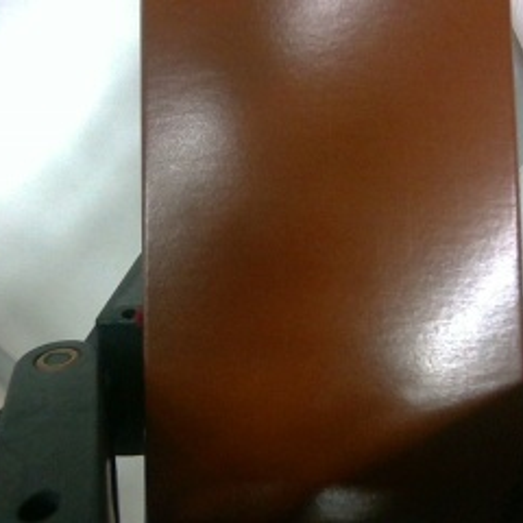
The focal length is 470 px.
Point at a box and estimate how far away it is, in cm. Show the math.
Location: (332, 262)
Endpoints: (147, 261), (519, 261)
Span in pixels = 519 − 147 = 372 px
Real span ≈ 5.6 cm
Depth = focal length × real span ÷ span in pixels = 470 × 5.6 ÷ 372 = 7.1 cm
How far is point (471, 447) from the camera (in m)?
0.069
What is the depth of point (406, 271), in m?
0.070
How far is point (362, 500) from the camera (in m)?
0.069
